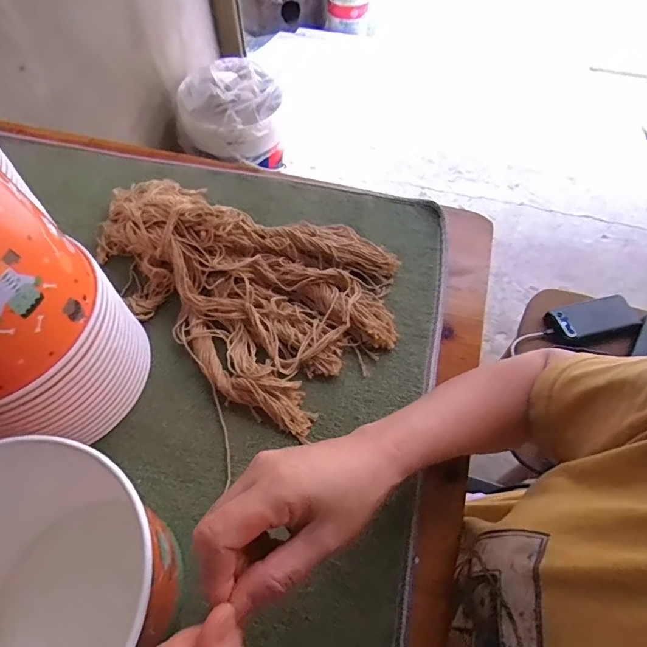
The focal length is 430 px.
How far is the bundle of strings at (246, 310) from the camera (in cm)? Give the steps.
Endpoints: (113, 191), (395, 347)
Actual size ~ 34.5 cm
Size in the image = sqrt((395 - 113)**2 + (347 - 191)**2) = 322 px
Depth = focal length * actual size / size in the image = 430 * 34.5 / 322 = 46.1 cm
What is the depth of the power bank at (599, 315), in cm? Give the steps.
Endpoints: (548, 329), (641, 314)
Actual size ~ 17.5 cm
Size in the image = sqrt((641 - 548)**2 + (329 - 314)**2) = 94 px
Depth = focal length * actual size / size in the image = 430 * 17.5 / 94 = 80.1 cm
